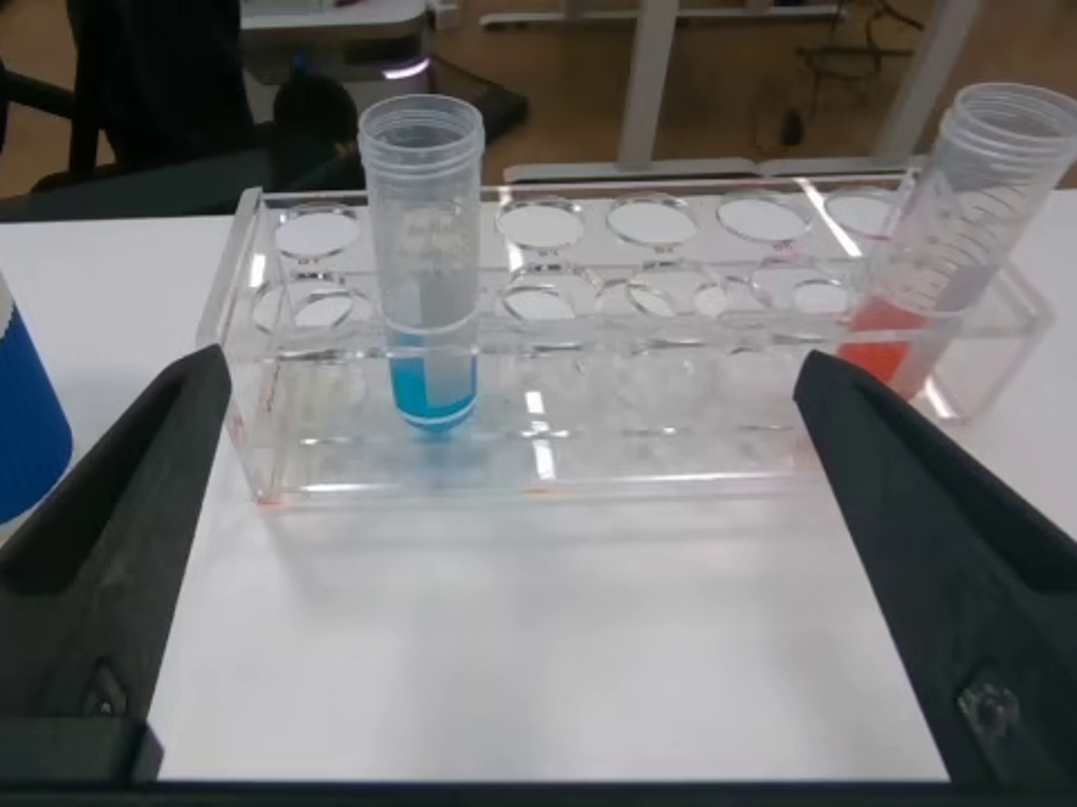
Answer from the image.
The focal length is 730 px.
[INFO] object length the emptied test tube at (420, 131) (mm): 97
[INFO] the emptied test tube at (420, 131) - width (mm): 26
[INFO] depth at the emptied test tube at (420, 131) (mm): 182
